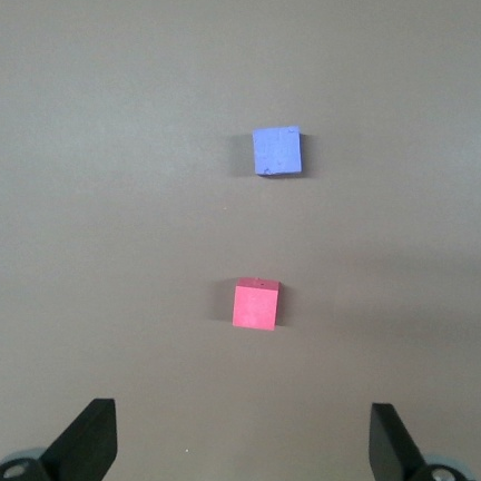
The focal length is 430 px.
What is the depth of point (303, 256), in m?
0.654
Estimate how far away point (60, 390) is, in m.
0.706
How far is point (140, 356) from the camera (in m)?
0.691
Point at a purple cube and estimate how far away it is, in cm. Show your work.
Pixel: (278, 156)
Endpoints: (275, 128), (278, 173)
Apparent span = sqrt((278 - 275)^2 + (173 - 128)^2) = 45 px
Real span ≈ 6.0 cm
Depth = focal length * real span / apparent span = 430 * 6.0 / 45 = 57.3 cm
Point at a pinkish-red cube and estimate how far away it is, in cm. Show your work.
Pixel: (256, 295)
Endpoints: (234, 301), (276, 305)
Apparent span = sqrt((276 - 234)^2 + (305 - 301)^2) = 42 px
Real span ≈ 6.0 cm
Depth = focal length * real span / apparent span = 430 * 6.0 / 42 = 61.4 cm
